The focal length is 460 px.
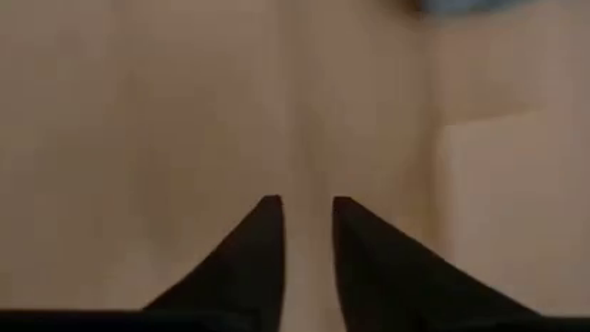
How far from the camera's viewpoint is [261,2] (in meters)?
0.124

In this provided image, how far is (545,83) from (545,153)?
0.022m

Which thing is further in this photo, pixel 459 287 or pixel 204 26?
pixel 204 26

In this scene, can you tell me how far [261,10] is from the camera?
124mm

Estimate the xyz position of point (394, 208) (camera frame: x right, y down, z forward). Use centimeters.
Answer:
(3.0, 1.3, 14.3)

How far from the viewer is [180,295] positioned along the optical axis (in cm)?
6.2

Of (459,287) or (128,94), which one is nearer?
(459,287)

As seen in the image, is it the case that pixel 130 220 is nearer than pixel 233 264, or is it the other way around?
pixel 233 264

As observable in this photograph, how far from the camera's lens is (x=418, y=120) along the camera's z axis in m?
0.141

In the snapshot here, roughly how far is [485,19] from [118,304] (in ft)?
0.443

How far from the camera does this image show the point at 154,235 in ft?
0.416

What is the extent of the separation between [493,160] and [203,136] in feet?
0.296

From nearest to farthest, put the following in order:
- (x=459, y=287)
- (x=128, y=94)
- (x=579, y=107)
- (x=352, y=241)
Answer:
(x=459, y=287), (x=352, y=241), (x=128, y=94), (x=579, y=107)

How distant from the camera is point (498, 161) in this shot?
149 mm

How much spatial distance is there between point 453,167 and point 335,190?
0.038 m

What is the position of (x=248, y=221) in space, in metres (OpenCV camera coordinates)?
(-0.009, 0.011, 0.089)

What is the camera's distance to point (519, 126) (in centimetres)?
14.9

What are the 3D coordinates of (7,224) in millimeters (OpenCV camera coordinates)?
(-75, 15, 117)

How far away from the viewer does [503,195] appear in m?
0.152

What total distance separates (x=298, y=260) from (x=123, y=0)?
0.286 feet

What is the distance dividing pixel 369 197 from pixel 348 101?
2.9 centimetres

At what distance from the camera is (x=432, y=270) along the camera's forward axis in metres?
0.071

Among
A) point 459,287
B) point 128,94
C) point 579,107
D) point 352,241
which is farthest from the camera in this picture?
point 579,107
